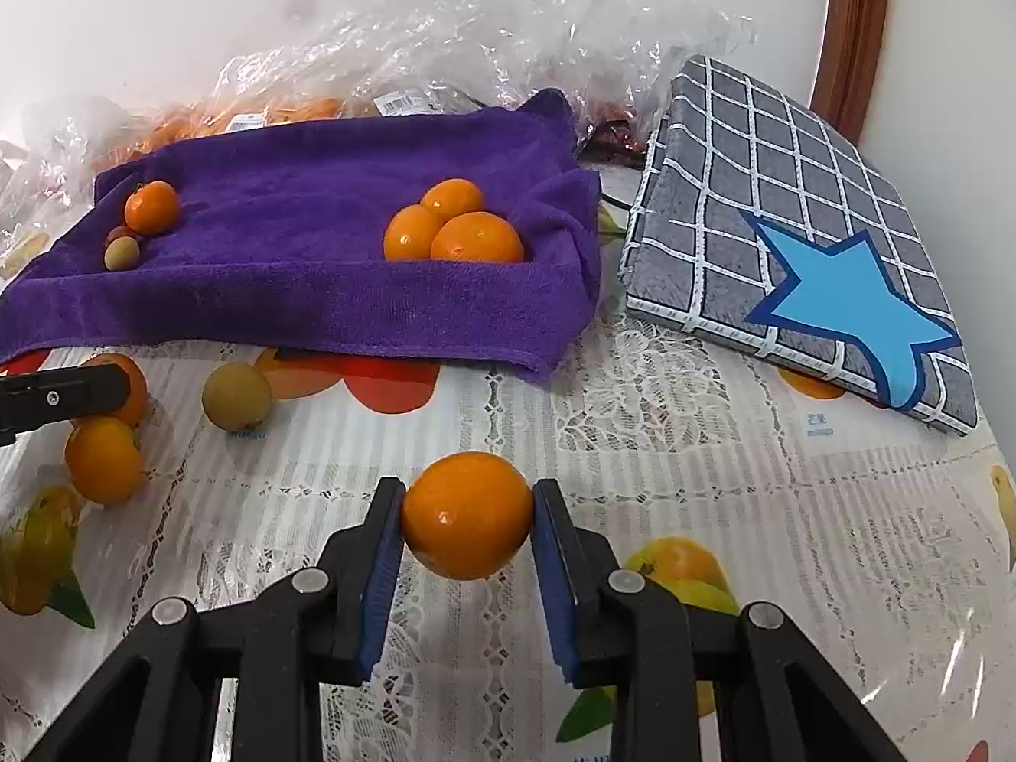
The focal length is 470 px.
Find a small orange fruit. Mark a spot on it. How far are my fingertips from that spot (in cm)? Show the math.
Where the fingertips would meet: pixel (471, 501), depth: about 12.9 cm
Small orange fruit: pixel (468, 509), depth: about 10.3 cm
Forward = object depth - fingertip depth = 10.3 - 12.9 = -2.6 cm
Right of the fingertips: about -0.1 cm
Down from the fingertips: about -0.5 cm
Distance = sqrt(forward^2 + right^2 + down^2) = sqrt((-2.6)^2 + (-0.1)^2 + (-0.5)^2) = 2.6 cm
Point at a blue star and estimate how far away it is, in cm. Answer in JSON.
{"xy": [838, 292], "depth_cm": 20.1}
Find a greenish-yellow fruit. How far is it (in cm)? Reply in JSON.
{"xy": [235, 389], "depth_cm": 16.2}
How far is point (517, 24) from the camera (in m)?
0.317
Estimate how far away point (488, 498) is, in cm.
10.5
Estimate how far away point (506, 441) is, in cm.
17.1
